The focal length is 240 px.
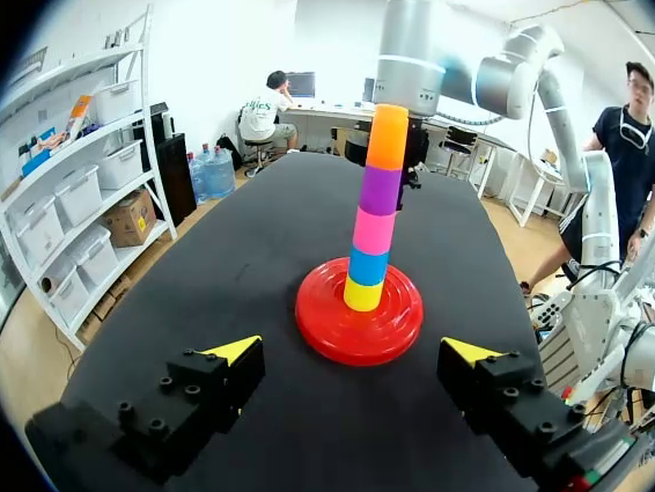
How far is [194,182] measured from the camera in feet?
5.965

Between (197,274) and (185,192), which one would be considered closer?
(197,274)

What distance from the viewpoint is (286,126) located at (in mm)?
2224

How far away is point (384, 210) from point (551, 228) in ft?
10.230

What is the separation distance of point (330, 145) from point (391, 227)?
2819mm

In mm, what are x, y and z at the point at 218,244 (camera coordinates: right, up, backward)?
(-206, 3, -426)

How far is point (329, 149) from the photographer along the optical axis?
9.118ft

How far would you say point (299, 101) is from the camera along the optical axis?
7.938 feet

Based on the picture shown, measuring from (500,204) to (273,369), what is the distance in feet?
9.622

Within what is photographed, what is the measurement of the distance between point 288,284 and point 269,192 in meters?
0.320

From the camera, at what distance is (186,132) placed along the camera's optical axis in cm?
179.4

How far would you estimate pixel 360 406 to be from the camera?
22.0 centimetres

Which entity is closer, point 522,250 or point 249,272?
point 249,272

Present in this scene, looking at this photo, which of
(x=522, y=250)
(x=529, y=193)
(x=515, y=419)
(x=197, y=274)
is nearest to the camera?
(x=515, y=419)

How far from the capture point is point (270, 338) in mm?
285

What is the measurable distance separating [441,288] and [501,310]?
0.118 m

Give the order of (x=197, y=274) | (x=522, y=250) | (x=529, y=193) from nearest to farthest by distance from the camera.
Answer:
(x=197, y=274), (x=522, y=250), (x=529, y=193)

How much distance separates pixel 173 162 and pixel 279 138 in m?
1.099

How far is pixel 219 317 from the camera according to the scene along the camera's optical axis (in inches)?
11.89

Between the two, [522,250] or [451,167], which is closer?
[522,250]

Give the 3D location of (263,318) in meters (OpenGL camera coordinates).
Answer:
(-0.087, -0.096, -0.309)

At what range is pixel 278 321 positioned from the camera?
307mm

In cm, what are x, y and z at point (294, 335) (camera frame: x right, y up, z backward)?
(-4.3, -11.2, -29.2)
